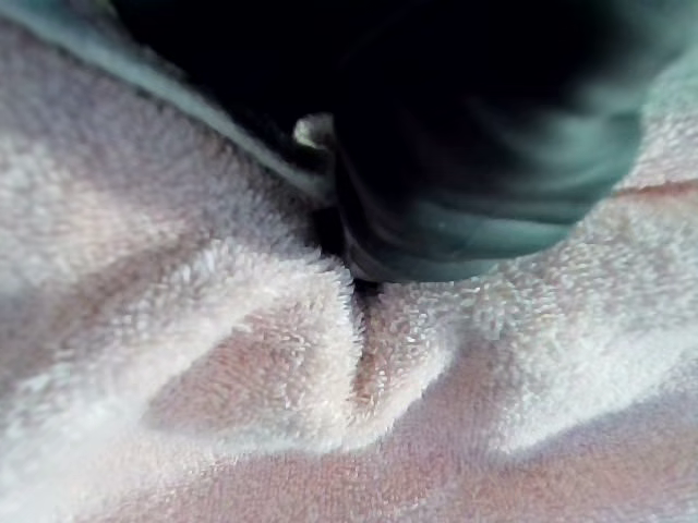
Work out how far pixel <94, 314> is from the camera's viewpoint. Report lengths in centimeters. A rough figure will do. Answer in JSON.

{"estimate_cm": 7}

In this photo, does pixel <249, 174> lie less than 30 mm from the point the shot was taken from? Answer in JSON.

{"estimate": false}

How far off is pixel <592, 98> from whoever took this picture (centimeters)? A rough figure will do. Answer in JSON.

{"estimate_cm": 5}

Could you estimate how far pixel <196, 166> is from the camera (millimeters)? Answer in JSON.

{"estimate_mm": 72}

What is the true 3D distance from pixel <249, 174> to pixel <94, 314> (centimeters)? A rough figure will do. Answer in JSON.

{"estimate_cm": 5}

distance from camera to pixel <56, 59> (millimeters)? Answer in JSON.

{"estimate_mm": 61}

